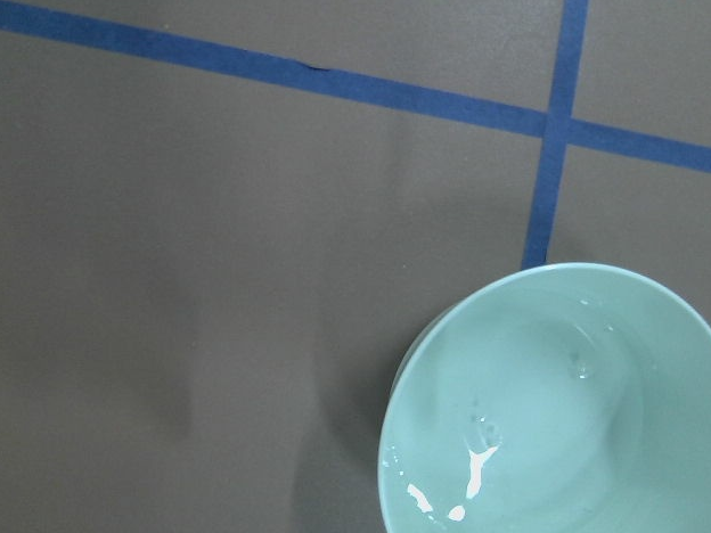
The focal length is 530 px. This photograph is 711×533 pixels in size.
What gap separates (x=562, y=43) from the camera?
0.203m

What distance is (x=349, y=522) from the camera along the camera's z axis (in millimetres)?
202

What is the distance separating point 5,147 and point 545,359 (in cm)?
21.0

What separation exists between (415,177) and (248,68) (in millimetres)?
72

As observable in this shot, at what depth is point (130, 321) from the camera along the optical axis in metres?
0.189

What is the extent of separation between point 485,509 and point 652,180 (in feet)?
0.477

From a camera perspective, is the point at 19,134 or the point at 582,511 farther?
the point at 582,511

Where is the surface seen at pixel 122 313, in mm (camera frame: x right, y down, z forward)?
(-83, 17, 189)

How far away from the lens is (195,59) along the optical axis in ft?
0.616

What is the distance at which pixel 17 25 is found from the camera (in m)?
0.181

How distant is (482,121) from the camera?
201 mm

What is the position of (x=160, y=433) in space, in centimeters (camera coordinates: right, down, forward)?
(-7.1, 6.1, 19.2)

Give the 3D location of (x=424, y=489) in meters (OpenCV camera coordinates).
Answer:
(0.026, 0.085, 0.200)

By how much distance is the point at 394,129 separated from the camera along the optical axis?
7.76 inches

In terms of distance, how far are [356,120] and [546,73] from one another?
0.250ft

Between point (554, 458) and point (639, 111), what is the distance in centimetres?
14.1

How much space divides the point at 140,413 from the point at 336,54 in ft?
0.489

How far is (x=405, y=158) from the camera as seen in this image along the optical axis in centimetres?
19.8

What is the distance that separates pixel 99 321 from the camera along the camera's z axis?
0.188m
